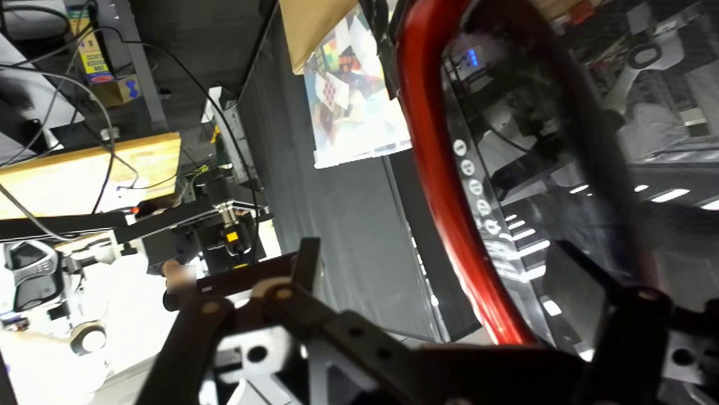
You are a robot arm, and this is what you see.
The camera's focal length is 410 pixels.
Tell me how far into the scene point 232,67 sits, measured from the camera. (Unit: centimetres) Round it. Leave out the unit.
228
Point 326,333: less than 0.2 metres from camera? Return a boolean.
True
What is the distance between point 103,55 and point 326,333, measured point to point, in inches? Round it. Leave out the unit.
53
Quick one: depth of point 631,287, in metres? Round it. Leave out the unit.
0.12
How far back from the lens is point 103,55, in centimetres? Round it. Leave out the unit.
116
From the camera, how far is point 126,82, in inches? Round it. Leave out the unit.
51
